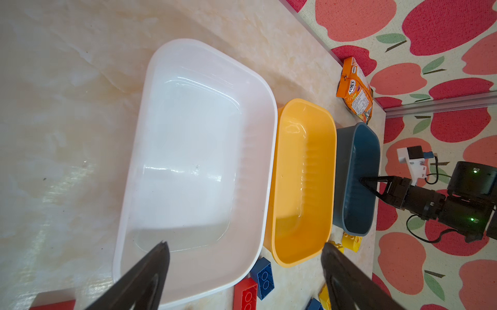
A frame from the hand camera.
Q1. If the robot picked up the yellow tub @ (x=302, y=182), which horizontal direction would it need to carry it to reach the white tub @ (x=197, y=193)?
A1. left

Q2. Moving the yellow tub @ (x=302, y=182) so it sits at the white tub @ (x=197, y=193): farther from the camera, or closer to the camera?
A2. closer

